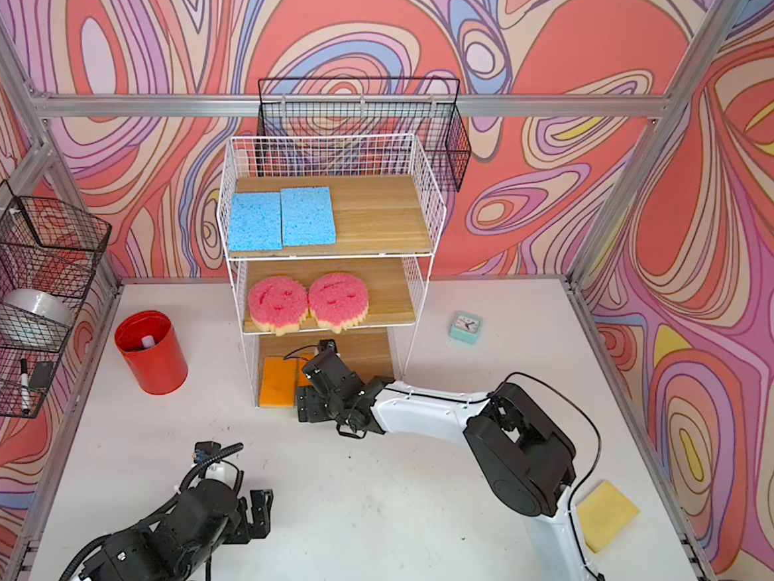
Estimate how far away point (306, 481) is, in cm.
90.4
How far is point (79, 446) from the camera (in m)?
0.95
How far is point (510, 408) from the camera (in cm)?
59.0
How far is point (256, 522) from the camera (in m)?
0.70
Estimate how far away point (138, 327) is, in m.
0.97
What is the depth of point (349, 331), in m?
0.81
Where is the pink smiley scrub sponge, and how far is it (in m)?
(278, 303), 0.807 m
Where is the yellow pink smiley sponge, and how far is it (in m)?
(339, 301), 0.804 m
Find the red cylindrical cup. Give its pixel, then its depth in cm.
(148, 339), 100.5 cm
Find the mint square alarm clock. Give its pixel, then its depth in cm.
(467, 327), 111.3 cm
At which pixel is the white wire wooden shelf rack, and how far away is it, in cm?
(325, 237), 69.6 cm
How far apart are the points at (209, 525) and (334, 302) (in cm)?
38.8
